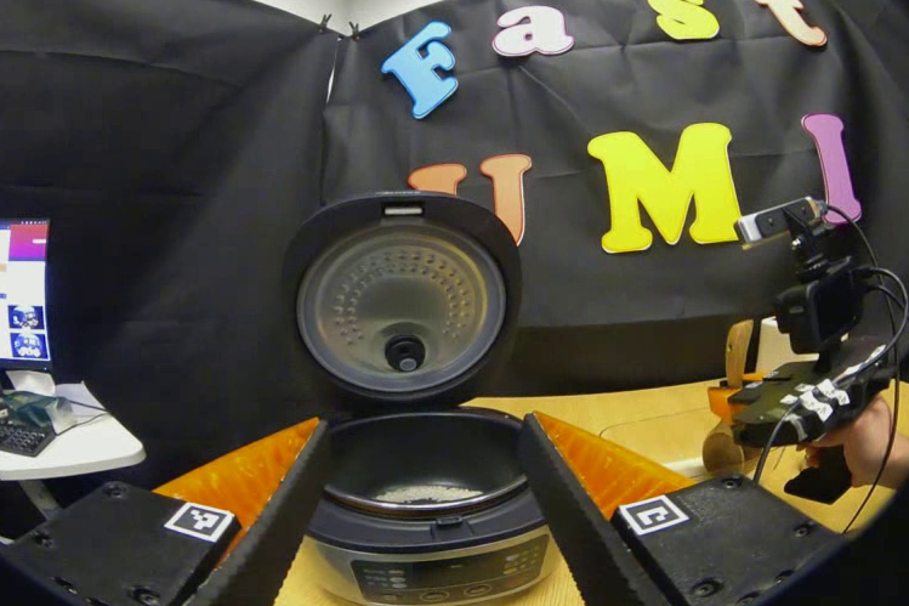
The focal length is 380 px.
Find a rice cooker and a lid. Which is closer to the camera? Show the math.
Rice cooker: at (429, 537), depth ~ 15.5 cm
Lid: at (402, 258), depth ~ 31.5 cm
Depths: 15.5 < 31.5
Closer to the camera: rice cooker
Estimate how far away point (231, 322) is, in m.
0.789
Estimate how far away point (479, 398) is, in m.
0.802
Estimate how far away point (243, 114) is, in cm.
82.6
